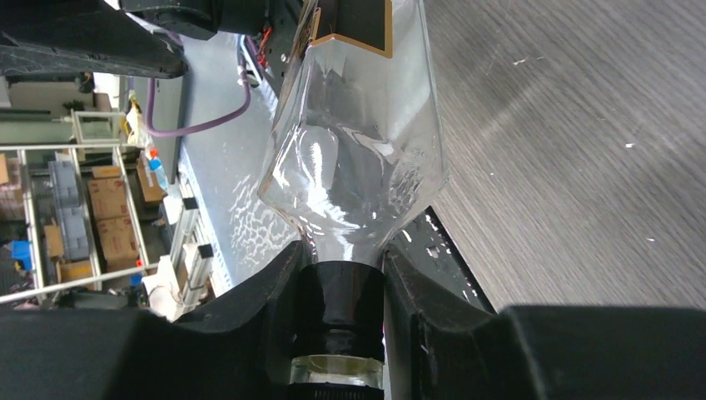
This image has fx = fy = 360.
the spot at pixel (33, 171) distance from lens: 335.0 cm
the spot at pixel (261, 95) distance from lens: 48.1 cm
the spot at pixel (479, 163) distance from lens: 25.2 cm
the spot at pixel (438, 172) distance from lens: 14.4 cm
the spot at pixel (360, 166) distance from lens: 12.7 cm
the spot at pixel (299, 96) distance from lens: 13.5 cm
